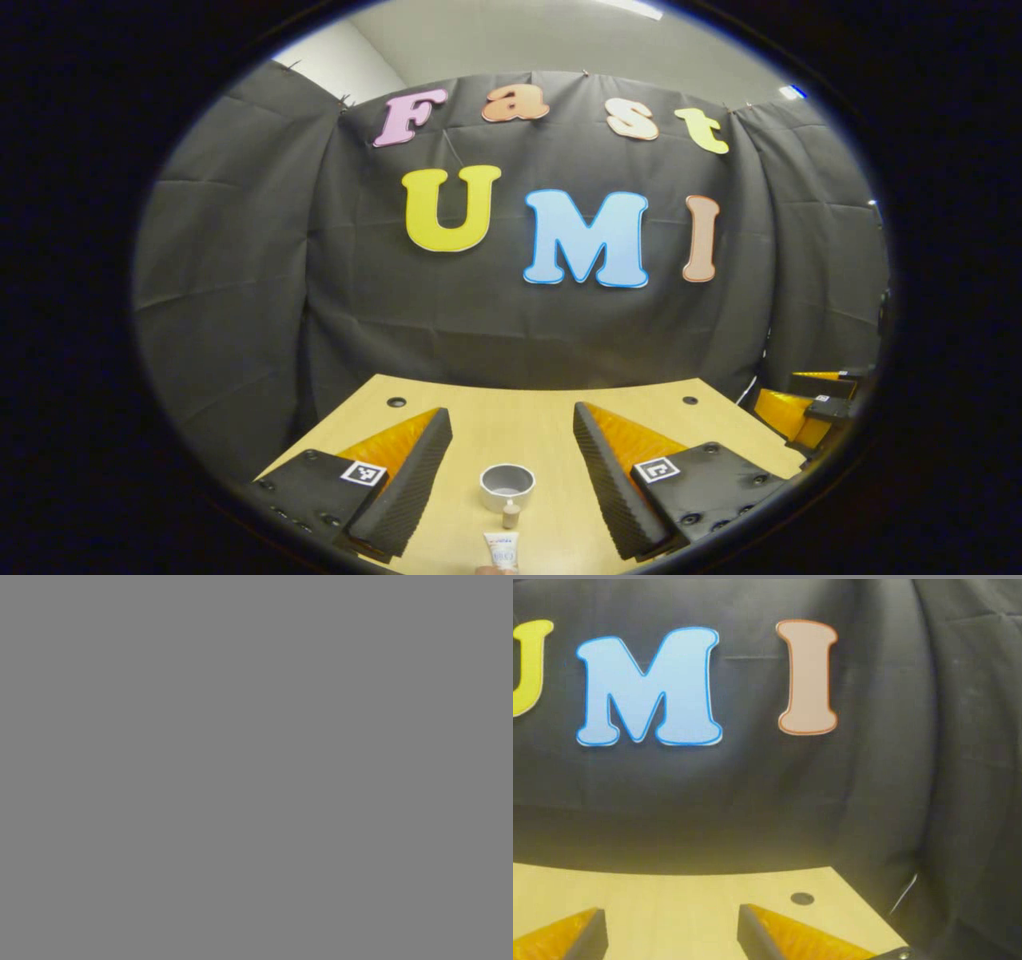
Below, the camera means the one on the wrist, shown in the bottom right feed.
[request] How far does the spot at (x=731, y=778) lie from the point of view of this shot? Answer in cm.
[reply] Roughly 71.8 cm.
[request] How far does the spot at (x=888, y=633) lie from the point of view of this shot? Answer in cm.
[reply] Roughly 73.2 cm.
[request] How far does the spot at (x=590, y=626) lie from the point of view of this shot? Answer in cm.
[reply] Roughly 58.6 cm.
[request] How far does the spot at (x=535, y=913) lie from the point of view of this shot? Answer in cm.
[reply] Roughly 40.6 cm.
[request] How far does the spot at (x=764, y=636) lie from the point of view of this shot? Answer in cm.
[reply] Roughly 69.3 cm.
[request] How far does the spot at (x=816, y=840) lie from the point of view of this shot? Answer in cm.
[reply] Roughly 80.7 cm.
